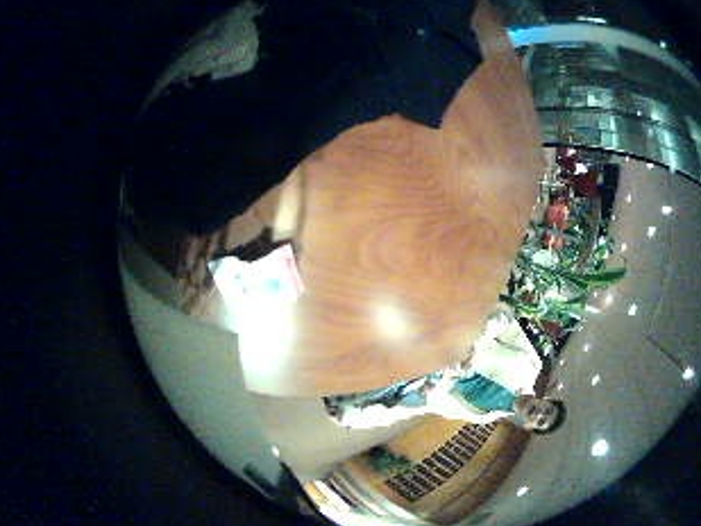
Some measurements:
> Tell me how far into the scene the spot at column 463, row 91 sits, measured from the camera.
The picture puts the spot at column 463, row 91 at a depth of 82 millimeters.
> What is the distance between the camera and the spot at column 398, row 291?
Along the camera's viewing axis, the spot at column 398, row 291 is 149 millimeters out.
> Could you work out the distance between the spot at column 502, row 96 and the spot at column 441, row 78?
A string stretched from the spot at column 502, row 96 to the spot at column 441, row 78 would measure 138 millimeters.
> How far is the spot at column 438, row 223 located from the spot at column 463, row 91?
The spot at column 463, row 91 lies at a distance from the spot at column 438, row 223 of about 137 millimeters.
